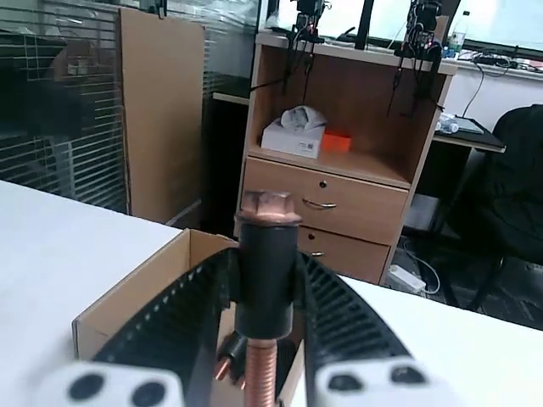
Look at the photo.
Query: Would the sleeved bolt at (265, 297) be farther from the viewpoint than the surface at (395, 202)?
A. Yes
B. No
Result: B
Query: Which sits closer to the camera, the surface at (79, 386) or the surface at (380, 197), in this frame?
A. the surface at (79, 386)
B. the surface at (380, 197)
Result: A
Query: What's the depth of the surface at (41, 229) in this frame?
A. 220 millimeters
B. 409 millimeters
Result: B
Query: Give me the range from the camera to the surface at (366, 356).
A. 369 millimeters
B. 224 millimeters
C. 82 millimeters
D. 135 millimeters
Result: C
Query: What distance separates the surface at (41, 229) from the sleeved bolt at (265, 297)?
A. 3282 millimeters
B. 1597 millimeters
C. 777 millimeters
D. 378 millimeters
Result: D
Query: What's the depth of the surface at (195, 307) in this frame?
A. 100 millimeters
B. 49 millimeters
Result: A
